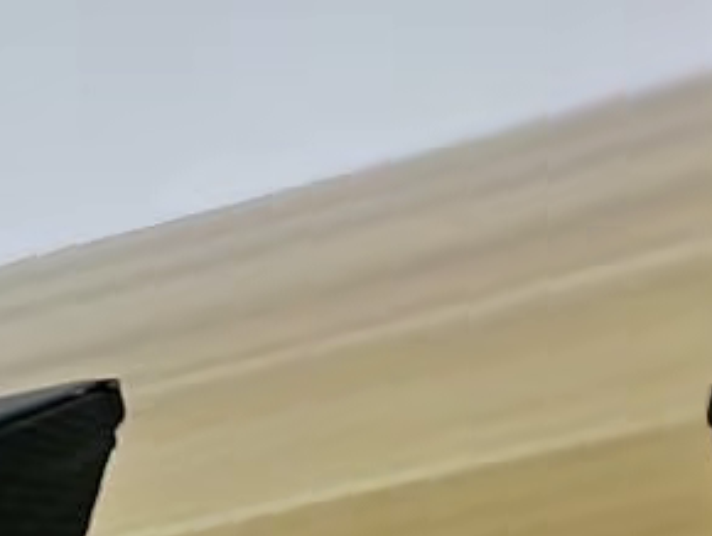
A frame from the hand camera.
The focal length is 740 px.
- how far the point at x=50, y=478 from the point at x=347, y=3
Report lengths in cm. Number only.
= 45.2
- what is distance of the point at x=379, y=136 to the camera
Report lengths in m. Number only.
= 0.521
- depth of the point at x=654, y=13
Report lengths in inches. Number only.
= 19.3
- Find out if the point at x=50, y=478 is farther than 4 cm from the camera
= yes
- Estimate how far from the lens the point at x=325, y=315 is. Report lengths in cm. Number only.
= 36.6
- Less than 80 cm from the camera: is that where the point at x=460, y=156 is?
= yes
